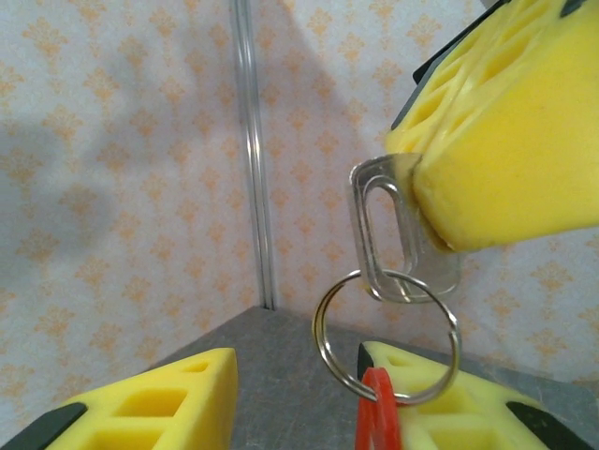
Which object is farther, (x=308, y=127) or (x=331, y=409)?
(x=308, y=127)

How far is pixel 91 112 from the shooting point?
0.61m

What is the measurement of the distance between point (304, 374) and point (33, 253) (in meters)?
0.49

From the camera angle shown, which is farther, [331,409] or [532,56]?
[331,409]

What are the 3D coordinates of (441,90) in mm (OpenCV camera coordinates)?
(33, -30, 82)

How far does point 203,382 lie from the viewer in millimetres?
71

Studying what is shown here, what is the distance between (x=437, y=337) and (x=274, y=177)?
1.681 ft

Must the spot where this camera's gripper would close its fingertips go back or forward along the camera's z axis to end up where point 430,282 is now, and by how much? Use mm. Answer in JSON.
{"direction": "back", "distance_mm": 32}

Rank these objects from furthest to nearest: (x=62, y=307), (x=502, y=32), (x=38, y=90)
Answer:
(x=62, y=307)
(x=38, y=90)
(x=502, y=32)

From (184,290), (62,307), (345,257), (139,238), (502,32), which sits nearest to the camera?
(502,32)

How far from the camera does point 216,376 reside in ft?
0.24

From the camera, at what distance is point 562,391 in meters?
0.57

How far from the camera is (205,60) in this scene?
78.9 cm

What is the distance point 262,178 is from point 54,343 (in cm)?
54.5

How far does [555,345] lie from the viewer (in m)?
0.64

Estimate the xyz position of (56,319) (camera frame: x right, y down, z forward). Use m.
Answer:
(-0.384, 0.150, 0.587)

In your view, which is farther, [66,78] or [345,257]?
[345,257]

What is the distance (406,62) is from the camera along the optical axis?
0.68 m

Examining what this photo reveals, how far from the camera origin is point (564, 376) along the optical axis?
63.8cm

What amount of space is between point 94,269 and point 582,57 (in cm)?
70.5

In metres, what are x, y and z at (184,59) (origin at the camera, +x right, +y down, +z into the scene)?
(-0.225, -0.339, 0.747)

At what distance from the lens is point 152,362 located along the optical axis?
2.381 ft

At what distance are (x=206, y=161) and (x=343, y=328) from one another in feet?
1.57

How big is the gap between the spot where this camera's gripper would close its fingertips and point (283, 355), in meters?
0.67

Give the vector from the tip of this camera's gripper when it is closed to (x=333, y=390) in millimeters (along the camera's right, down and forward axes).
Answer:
(64, 241, 521)

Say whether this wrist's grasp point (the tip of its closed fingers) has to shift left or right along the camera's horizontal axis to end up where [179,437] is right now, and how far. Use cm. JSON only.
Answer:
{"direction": "left", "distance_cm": 1.9}

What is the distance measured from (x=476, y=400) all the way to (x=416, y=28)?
2.394ft
